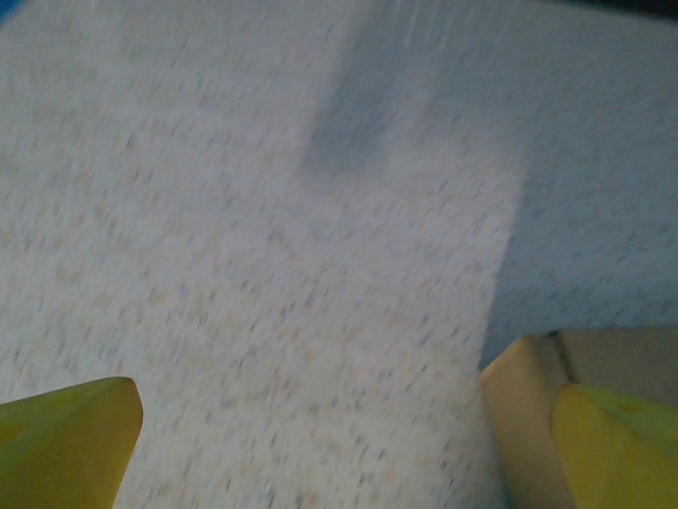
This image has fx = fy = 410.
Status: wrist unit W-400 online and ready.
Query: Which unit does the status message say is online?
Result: W-400
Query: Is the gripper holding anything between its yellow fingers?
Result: No, nothing between them
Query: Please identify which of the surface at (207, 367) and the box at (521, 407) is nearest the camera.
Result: box at (521, 407)
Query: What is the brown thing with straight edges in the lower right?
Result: It looks like a cardboard box, only partly in view.
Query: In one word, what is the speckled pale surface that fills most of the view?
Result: Floor
